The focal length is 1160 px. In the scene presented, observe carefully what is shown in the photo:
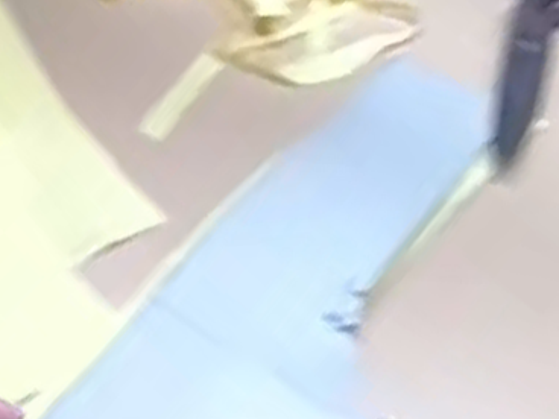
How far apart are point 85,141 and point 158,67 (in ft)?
0.238

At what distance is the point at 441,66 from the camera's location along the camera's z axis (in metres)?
0.648

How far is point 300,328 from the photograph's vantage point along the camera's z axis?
50.7 cm

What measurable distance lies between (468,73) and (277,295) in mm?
201

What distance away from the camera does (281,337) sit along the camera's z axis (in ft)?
1.657

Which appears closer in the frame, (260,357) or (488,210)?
(260,357)

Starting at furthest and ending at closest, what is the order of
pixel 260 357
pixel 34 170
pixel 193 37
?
1. pixel 193 37
2. pixel 34 170
3. pixel 260 357

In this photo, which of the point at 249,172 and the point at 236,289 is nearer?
the point at 236,289

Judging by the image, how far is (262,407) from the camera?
482mm

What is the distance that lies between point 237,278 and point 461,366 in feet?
0.348

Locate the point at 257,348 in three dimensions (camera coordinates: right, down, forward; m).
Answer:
(-0.010, 0.060, 0.501)

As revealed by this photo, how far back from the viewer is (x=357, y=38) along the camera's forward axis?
665 mm

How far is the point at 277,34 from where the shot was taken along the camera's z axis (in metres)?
0.655

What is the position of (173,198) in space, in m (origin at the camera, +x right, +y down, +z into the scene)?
(-0.053, -0.006, 0.575)

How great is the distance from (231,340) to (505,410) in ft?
0.399

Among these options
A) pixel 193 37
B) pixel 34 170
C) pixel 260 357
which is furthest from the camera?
pixel 193 37

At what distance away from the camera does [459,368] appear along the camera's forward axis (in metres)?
0.510

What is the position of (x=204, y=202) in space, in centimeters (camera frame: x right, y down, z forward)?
(-3.8, -0.3, 57.7)

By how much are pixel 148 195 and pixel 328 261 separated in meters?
0.103

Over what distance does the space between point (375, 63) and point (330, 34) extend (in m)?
0.037

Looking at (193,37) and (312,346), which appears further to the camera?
(193,37)

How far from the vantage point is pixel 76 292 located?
1.733ft

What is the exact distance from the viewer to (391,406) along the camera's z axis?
491 mm
